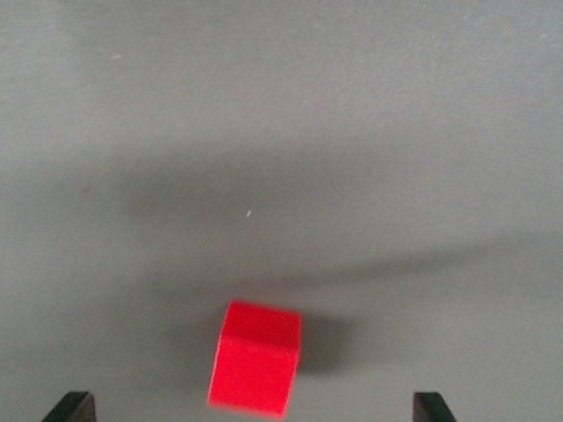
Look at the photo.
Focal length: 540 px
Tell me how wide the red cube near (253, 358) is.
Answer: 34 mm
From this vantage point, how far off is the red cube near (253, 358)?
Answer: 228 mm
